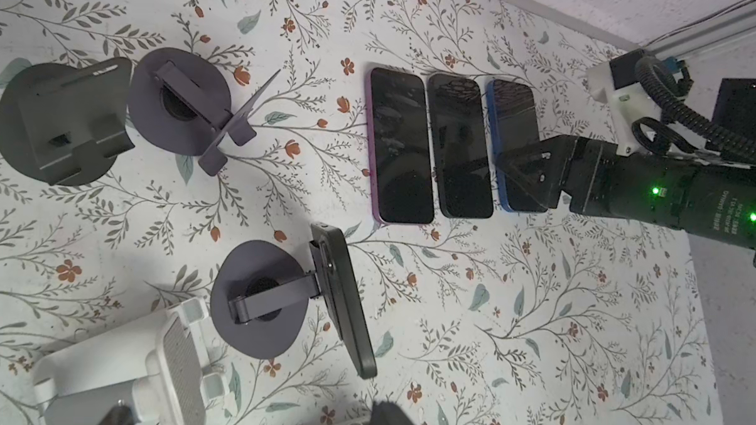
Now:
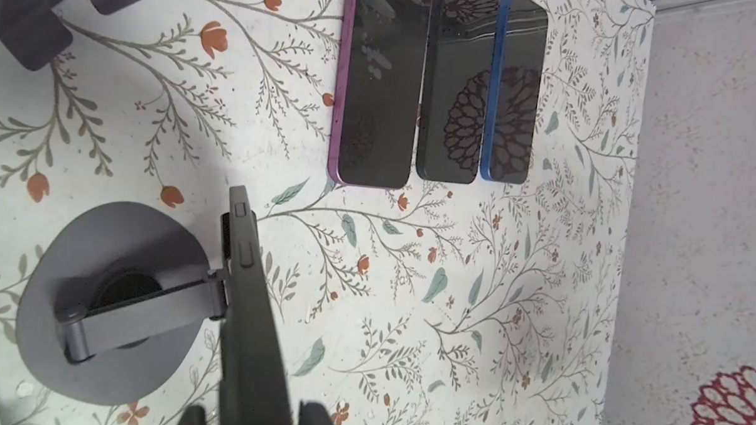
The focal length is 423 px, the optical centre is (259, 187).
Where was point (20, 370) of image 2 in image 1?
[213, 331]
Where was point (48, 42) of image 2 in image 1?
[217, 163]
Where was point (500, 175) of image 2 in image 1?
[519, 211]
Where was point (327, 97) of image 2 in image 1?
[365, 171]
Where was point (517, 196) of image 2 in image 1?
[542, 227]
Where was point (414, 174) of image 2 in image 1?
[439, 214]
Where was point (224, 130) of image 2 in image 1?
[304, 197]
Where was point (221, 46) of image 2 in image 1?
[297, 152]
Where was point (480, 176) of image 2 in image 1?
[498, 212]
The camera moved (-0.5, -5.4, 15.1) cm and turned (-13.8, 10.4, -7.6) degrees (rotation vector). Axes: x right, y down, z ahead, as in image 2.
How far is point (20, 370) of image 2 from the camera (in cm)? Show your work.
Match in image 1: (213, 331)
Lens distortion: small, but non-square pixels can throw off triangulation
Estimated depth ≈ 17.0 cm
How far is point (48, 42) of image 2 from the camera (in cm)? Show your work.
Match in image 1: (217, 163)
Lens distortion: small, but non-square pixels can throw off triangulation
Estimated depth ≈ 15.6 cm
